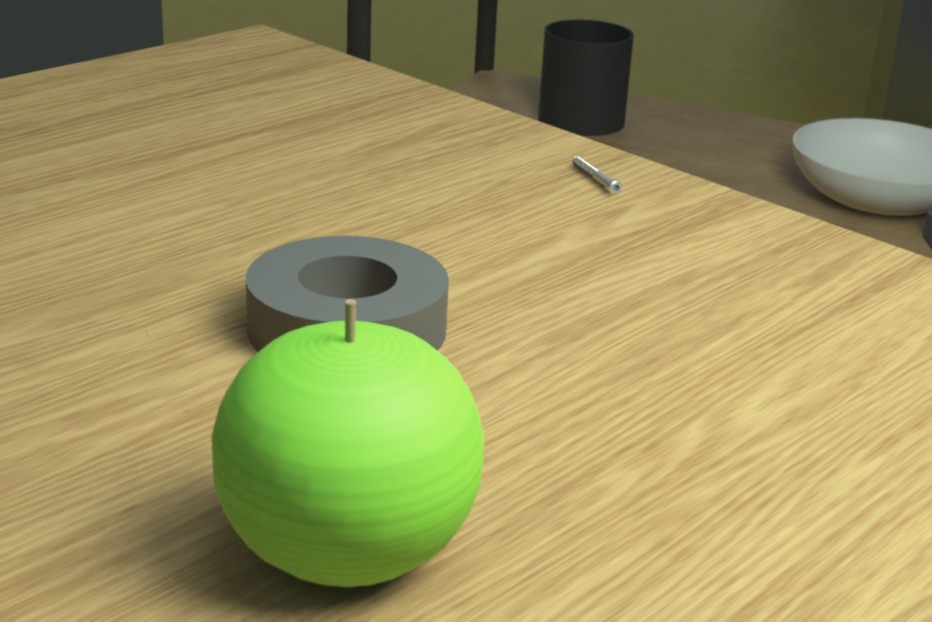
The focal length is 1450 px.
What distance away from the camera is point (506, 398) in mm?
438

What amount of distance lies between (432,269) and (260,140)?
18.4cm

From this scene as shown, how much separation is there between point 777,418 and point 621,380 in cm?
4.9

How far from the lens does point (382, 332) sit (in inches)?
13.57

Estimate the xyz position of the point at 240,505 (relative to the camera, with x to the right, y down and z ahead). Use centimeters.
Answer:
(-5.1, 4.4, 33.0)

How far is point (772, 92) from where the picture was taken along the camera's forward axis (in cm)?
354.8

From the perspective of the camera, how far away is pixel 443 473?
1.078ft

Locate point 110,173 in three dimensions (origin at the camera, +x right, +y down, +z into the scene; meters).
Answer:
(-0.144, -0.056, 0.585)

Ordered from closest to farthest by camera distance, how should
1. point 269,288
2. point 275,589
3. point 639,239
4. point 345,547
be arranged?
point 345,547
point 275,589
point 269,288
point 639,239

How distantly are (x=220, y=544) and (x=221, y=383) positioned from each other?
8.2 centimetres

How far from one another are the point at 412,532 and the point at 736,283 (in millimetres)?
229

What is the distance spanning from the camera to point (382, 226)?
55.1cm

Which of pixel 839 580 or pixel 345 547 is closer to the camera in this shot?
pixel 345 547

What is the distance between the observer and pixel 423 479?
32.5 centimetres

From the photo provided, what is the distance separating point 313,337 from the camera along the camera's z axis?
34.0 centimetres

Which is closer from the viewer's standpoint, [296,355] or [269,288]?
[296,355]

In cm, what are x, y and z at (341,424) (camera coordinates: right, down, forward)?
(-2.7, 2.5, 32.0)

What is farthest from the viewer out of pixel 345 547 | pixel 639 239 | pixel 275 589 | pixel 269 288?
pixel 639 239

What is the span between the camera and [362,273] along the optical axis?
0.48 metres

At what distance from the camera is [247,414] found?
32.9cm

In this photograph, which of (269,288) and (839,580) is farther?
(269,288)

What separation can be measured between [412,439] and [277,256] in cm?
16.7

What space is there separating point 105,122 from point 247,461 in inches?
13.84
